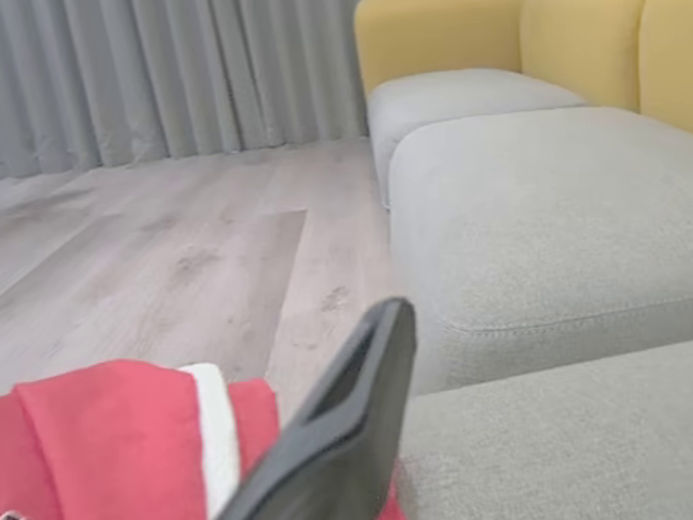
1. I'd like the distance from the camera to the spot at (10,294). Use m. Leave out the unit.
2.05
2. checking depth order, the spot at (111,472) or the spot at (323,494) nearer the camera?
spot at (323,494)
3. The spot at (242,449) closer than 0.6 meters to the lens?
yes
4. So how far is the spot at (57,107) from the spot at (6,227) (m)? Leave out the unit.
1.09
